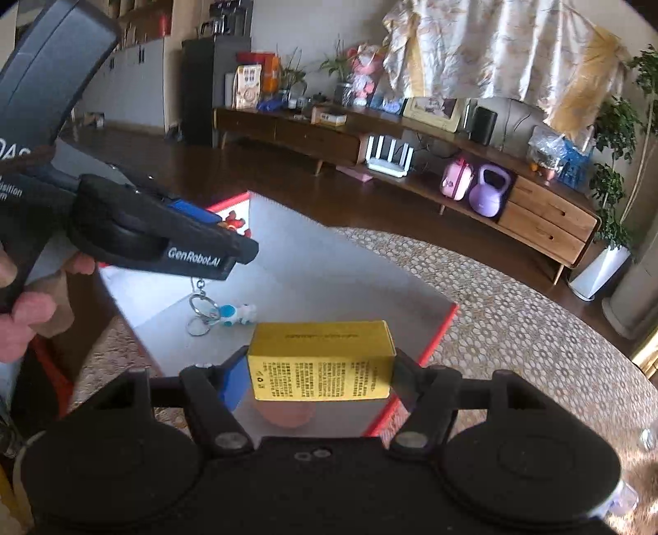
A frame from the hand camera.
- Checking: how far is the patterned cloth at <514, 329> from my camera right now?
- about 39 centimeters
- How far is the yellow carton at <321, 362> from where the picture was taken?
- about 12 centimeters
- When you look at this photo, can you tell me which of the two, point <271, 522> or point <398, 364>, is positioned farther away from the camera that took it?
- point <398, 364>
- Of the two, point <94, 309> and point <239, 335>, which is closest to the camera?
- point <239, 335>
- Distance of point <374, 149> from the lens?
- about 167 centimeters
- Point <476, 417> is how far from the camera?
- about 28 centimeters
